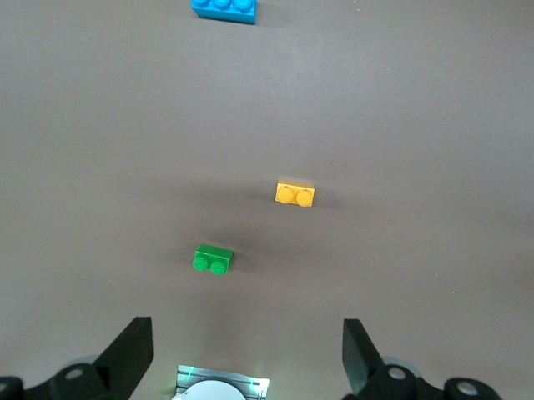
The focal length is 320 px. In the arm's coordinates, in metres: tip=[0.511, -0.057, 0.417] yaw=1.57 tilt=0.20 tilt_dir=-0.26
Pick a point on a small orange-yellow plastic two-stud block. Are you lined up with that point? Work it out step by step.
Small orange-yellow plastic two-stud block: at (289, 192)
Spot straight below the gripper: (275, 172)
Offset right in the image ≈ 0.025 m
Offset up in the image ≈ -0.027 m
Image right, in the arm's axes = (cos(yaw), sin(yaw)) = (cos(1.57), sin(1.57)) = (0.001, 1.000)
Image up, in the arm's axes = (-sin(yaw), cos(yaw)) = (-1.000, 0.001)
Move = offset right × image right + offset up × image up = 0.025 × (0.001, 1.000) + (-0.027) × (-1.000, 0.001) = (0.027, 0.025) m
Target = tip + move = (0.511, -0.057) + (0.027, 0.025) = (0.538, -0.032) m
Distance to move = √(0.027² + 0.025²) = 0.037 m
Lined up (within 0.02 m)? 0.037 ≥ 0.02, so no
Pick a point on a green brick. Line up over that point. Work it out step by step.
Green brick: at (210, 257)
Spot straight below the gripper: (275, 172)
Offset right in the image ≈ -0.119 m
Offset up in the image ≈ -0.148 m
Image right, in the arm's axes = (cos(yaw), sin(yaw)) = (cos(1.57), sin(1.57)) = (0.001, 1.000)
Image up, in the arm's axes = (-sin(yaw), cos(yaw)) = (-1.000, 0.001)
Move = offset right × image right + offset up × image up = -0.119 × (0.001, 1.000) + (-0.148) × (-1.000, 0.001) = (0.148, -0.119) m
Target = tip + move = (0.511, -0.057) + (0.148, -0.119) = (0.659, -0.176) m
Distance to move = √(0.148² + (-0.119)²) = 0.190 m
Lined up before the move (within 0.02 m)? 0.190 ≥ 0.02, so no
